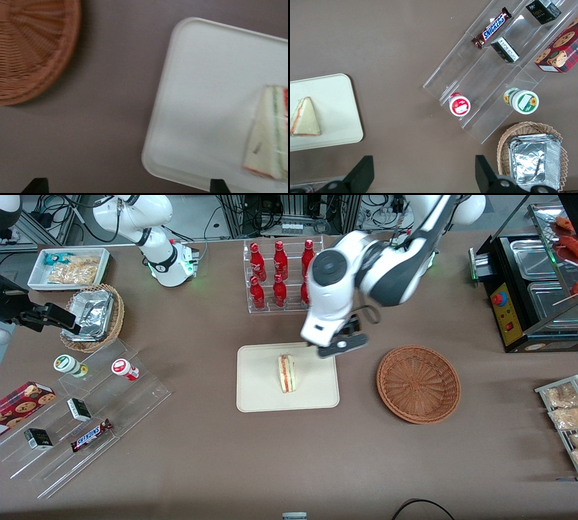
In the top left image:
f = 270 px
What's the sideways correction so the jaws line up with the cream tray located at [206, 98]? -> right by 101 mm
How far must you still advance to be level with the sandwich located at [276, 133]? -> 253 mm
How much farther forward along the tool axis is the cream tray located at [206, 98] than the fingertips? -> 275 mm
